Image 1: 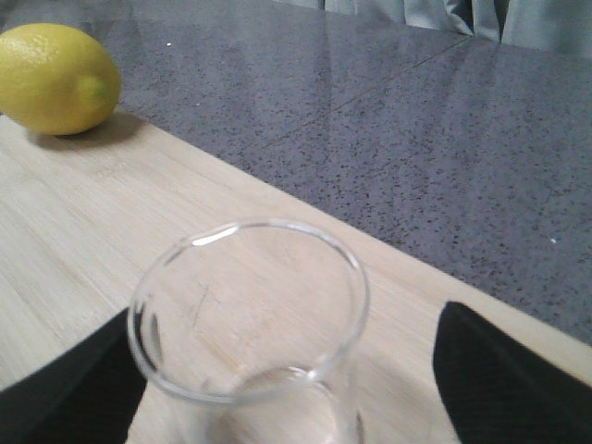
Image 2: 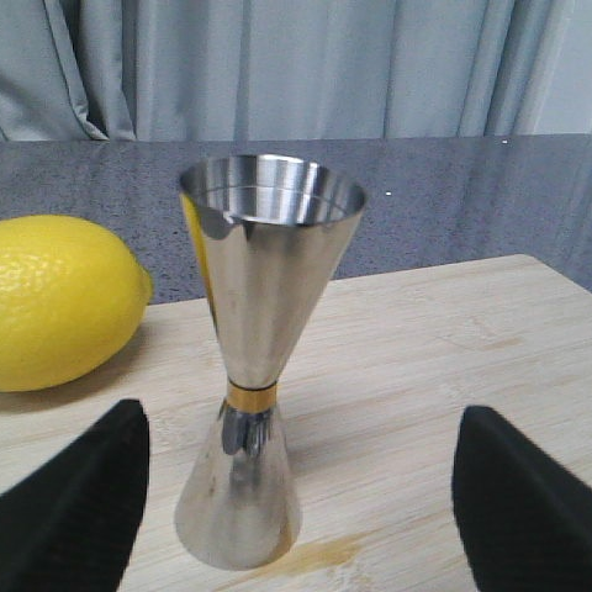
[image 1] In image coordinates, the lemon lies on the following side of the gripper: left.
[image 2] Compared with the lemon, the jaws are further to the right in the image.
